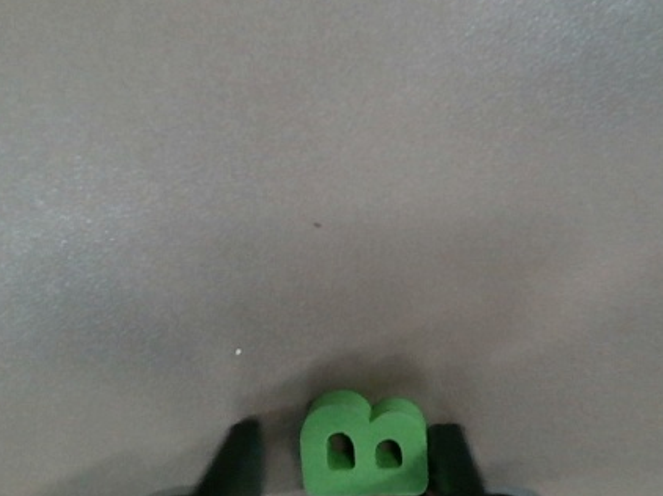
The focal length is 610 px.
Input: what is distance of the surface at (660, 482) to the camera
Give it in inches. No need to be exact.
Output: Its depth is about 6 in.
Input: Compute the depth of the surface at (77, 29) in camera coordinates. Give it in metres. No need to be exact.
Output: It's 0.15 m away.
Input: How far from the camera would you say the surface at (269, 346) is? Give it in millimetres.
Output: It's 155 mm away.
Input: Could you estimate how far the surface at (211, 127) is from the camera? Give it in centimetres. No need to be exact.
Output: 15 cm.
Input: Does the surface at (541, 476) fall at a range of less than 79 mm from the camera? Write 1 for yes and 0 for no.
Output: 0
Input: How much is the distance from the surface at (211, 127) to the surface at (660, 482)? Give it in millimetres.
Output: Close to 142 mm.
